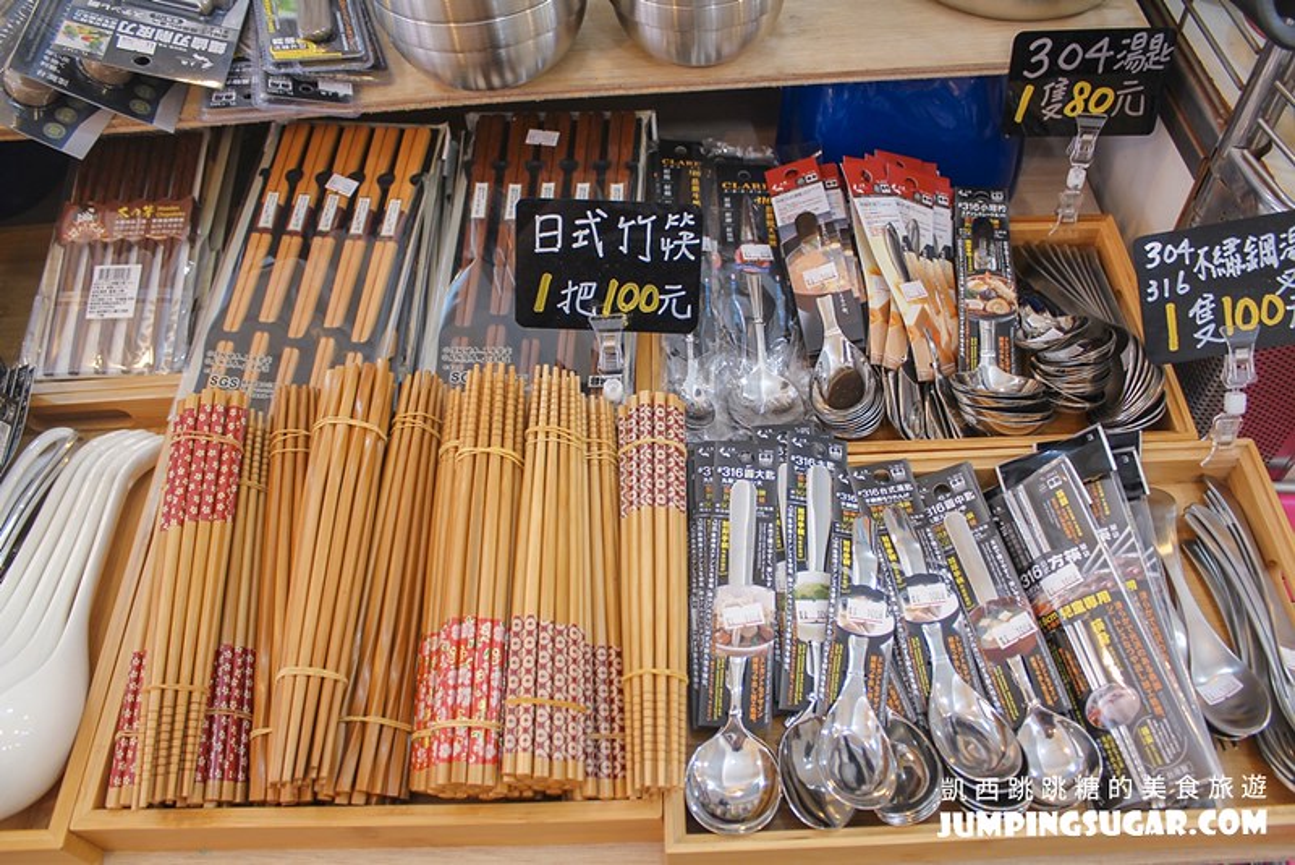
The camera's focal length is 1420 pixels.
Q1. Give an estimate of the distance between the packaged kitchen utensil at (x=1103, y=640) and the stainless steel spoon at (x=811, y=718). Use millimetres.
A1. approx. 165 mm

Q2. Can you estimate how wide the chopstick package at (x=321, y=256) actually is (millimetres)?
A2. approx. 125 mm

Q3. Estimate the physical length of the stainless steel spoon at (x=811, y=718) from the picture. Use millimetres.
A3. approx. 191 mm

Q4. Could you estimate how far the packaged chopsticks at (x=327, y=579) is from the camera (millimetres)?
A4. approx. 760 mm

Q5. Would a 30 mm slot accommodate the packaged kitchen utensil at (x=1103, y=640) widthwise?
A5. no

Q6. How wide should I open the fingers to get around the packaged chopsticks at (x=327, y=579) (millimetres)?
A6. approx. 41 mm

